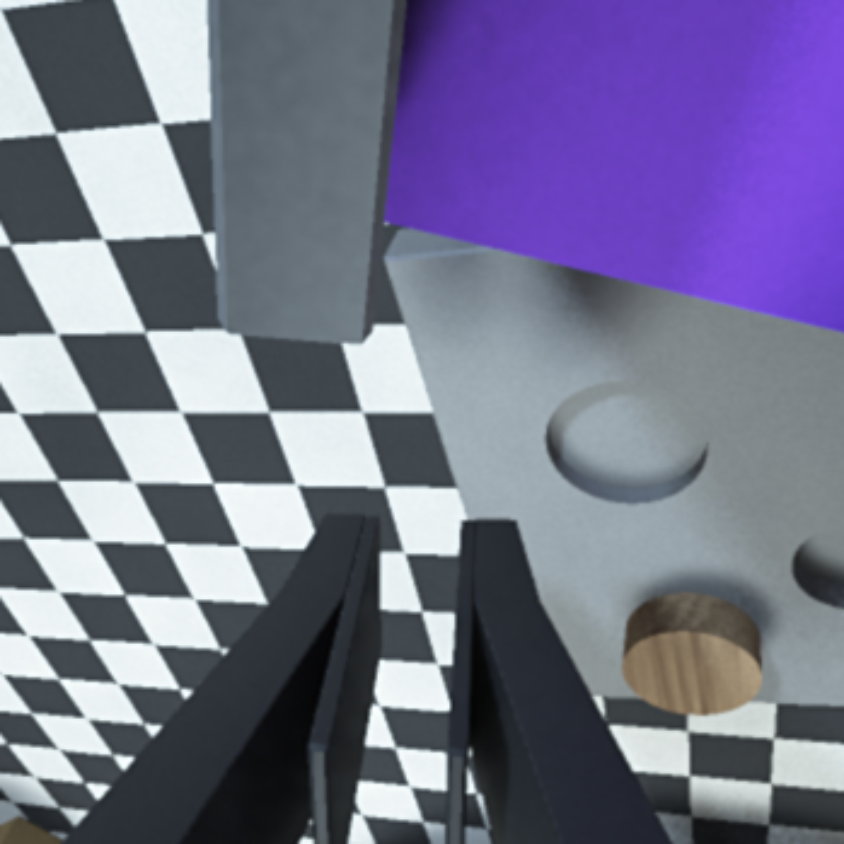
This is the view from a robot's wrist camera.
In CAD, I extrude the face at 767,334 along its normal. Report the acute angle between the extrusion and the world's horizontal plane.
90 degrees
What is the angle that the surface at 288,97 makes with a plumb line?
75 degrees
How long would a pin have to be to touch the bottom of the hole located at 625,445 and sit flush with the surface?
3 millimeters
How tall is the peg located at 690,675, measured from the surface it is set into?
8 millimeters
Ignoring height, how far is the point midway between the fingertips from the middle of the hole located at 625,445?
22 millimeters
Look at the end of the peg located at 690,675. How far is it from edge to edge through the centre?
22 millimeters
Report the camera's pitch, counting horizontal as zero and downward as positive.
47 degrees
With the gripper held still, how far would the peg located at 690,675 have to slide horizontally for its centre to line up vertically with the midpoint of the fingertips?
56 millimeters
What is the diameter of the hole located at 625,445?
23 millimeters
